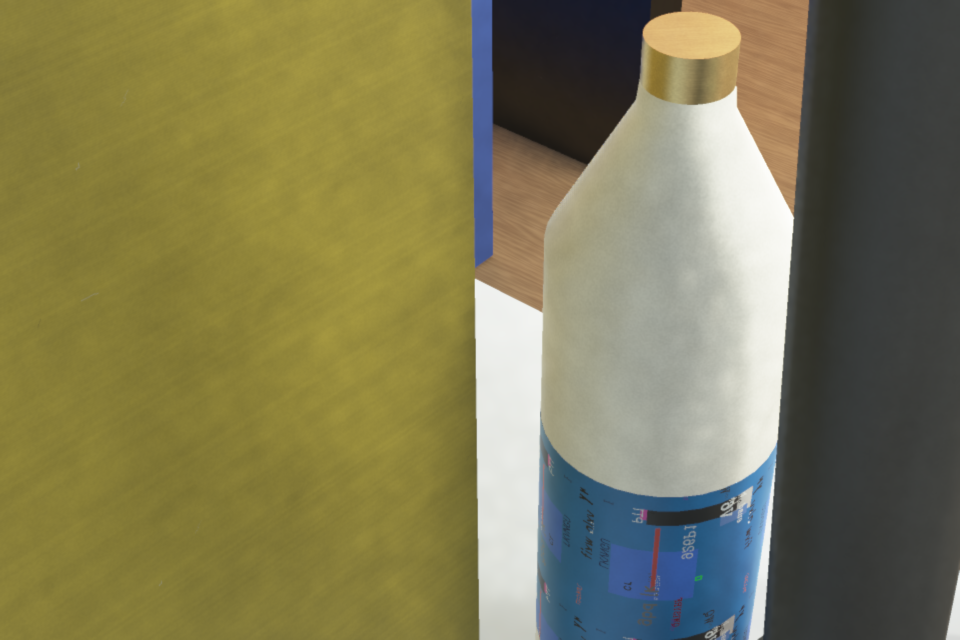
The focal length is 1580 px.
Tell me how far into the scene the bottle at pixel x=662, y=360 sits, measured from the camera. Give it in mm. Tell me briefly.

Estimated at 511 mm.

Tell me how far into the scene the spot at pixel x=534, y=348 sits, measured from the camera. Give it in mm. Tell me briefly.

Estimated at 855 mm.

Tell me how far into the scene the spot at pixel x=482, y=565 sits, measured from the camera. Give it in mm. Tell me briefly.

Estimated at 733 mm.

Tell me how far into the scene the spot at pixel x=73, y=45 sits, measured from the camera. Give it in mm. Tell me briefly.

Estimated at 354 mm.

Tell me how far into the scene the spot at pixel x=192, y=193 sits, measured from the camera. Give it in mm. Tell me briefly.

Estimated at 400 mm.

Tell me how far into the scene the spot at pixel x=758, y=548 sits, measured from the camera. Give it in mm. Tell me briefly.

Estimated at 600 mm.

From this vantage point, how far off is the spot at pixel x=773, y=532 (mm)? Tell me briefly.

Depth: 452 mm.

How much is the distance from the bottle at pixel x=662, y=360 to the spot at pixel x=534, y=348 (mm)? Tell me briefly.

345 mm

